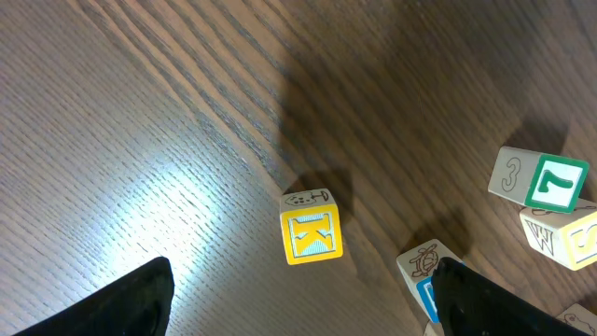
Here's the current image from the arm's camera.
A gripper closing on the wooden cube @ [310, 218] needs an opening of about 2.9 cm.
